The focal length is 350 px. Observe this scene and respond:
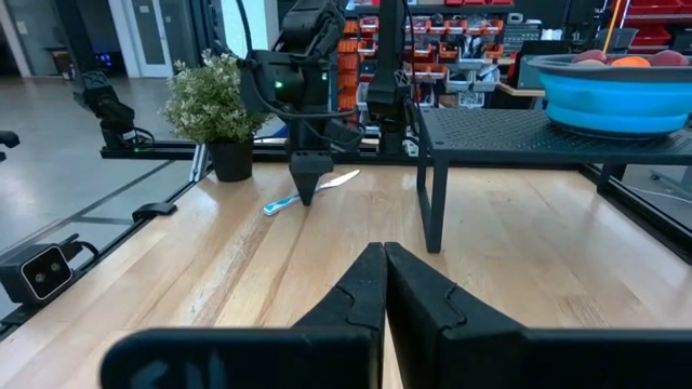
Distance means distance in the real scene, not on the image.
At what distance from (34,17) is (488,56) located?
6.030 m

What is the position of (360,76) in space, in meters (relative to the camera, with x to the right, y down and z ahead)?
(0.092, -0.838, 2.438)

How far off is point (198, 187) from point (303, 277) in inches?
13.18

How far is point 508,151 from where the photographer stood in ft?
1.214

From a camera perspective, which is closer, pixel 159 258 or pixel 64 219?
pixel 159 258

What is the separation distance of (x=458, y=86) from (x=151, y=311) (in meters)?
2.200

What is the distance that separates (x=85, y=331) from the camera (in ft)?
1.062

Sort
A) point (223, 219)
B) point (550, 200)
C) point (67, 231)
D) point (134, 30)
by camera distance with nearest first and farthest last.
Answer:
point (223, 219)
point (550, 200)
point (67, 231)
point (134, 30)

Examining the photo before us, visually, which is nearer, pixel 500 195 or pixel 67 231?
pixel 500 195

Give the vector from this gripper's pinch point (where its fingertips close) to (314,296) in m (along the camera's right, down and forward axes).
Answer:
(-0.046, 0.087, 0.257)

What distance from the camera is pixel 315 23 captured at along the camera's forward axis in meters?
0.446

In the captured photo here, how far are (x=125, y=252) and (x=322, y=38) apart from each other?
0.376m

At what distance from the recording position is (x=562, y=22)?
3.872 metres

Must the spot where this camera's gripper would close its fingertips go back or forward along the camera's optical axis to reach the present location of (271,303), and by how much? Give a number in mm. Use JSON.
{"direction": "forward", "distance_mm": 249}

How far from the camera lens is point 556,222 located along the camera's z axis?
0.503 m

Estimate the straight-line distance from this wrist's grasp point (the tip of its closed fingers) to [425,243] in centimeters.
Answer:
36.1

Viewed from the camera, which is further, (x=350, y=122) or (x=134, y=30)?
(x=134, y=30)

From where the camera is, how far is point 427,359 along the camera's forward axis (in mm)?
64

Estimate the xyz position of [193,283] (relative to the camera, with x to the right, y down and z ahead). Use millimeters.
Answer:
(-172, 98, 386)

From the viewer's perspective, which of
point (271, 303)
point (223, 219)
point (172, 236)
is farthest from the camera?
point (223, 219)

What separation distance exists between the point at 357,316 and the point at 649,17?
5271 millimetres

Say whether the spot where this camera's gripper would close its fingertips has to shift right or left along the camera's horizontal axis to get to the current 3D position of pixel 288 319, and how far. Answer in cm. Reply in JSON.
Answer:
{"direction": "left", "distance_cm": 6.8}

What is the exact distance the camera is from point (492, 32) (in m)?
2.079

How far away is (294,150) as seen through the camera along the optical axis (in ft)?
1.674

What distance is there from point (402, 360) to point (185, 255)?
0.416m

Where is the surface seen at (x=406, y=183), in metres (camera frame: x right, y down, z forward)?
(0.107, -0.023, 0.638)

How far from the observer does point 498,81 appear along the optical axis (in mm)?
2175
